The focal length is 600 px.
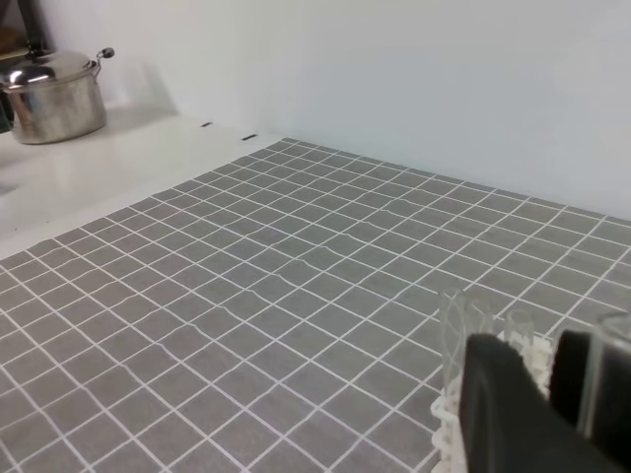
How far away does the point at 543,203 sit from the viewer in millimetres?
760

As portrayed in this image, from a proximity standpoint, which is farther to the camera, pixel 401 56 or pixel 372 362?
pixel 401 56

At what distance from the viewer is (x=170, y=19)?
1.17m

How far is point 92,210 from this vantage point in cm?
87.7

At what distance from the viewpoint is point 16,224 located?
85.9 centimetres

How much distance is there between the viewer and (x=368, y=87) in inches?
35.33

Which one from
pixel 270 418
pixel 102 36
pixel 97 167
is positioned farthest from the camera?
pixel 102 36

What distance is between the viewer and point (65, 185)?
97.1cm

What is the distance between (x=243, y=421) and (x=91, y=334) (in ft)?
0.69

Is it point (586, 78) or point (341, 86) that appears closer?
point (586, 78)

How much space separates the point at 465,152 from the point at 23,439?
631mm

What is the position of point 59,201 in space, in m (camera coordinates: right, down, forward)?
(-0.371, -0.079, 0.915)

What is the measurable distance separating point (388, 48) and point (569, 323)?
1.550ft

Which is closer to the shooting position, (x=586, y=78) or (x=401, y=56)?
(x=586, y=78)

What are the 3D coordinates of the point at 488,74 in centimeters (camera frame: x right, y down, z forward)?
(22.9, -22.4, 75.4)

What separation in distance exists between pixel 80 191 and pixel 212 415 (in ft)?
1.90

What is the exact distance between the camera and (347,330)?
57.0 centimetres

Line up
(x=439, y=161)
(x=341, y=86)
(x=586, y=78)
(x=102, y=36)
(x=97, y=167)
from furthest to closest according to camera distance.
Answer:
(x=102, y=36), (x=97, y=167), (x=341, y=86), (x=439, y=161), (x=586, y=78)

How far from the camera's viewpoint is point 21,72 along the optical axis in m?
1.14

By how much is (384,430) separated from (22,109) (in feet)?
3.31

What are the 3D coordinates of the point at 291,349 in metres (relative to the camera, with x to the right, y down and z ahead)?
(-0.012, 0.089, 0.553)

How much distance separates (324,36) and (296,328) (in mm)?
524

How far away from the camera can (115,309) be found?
2.097ft
